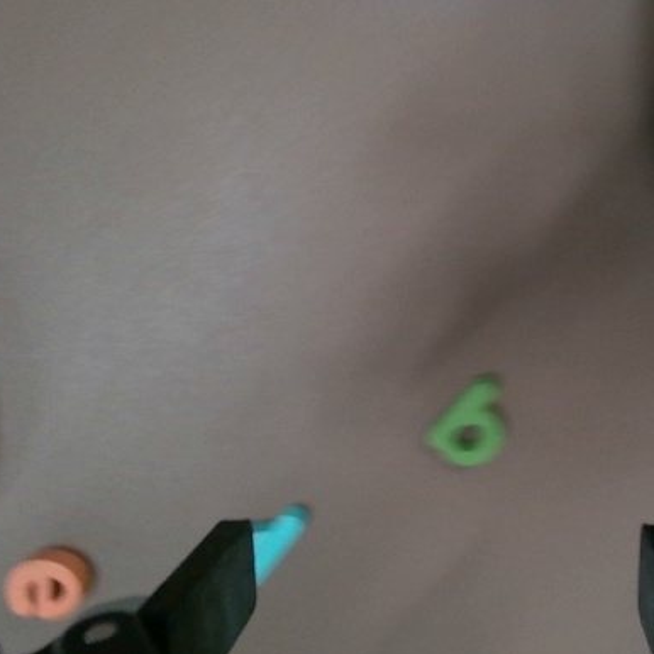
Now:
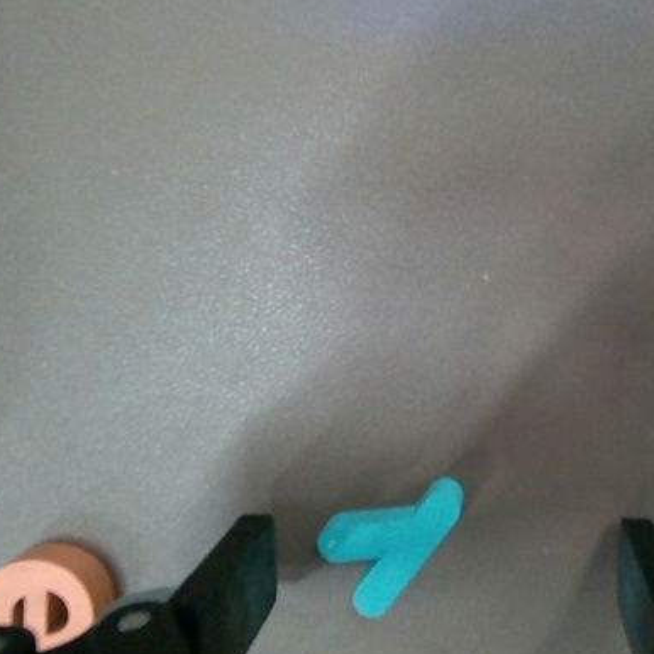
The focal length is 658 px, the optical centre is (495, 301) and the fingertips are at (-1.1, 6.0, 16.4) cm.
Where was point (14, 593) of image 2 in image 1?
[33, 579]
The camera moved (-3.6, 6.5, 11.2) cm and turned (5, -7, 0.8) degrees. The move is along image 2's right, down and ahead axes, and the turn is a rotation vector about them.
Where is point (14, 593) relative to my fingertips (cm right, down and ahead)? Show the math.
Match in image 1: (33, 579)
Lens distortion: small
Corrected for the turn = (33, 579) rotated by (-5, 7, -0.8) degrees = (133, 631)
Disparity in x = 133 - 14 = 119 px
Pixels from centre = 133 - 495 = -362 px
Depth = (focal length * move right - pixels from centre * move ahead) / disparity = (658 * (-3.6) - (-362) * 11.2) / 119 = (-2368.8 - (-4054.4)) / 119 = 1685.6 / 119 = 14.2 cm
Right of the camera ~ -10.5 cm
Down from the camera ~ 6.4 cm
Offset = (right, down, depth) - fingertips = (-10.5, 6.4, 14.2) - (-1.1, 6.0, 16.4) = (-9.4, 0.4, -2.2) cm
Would the fingertips close on that exact spot? no
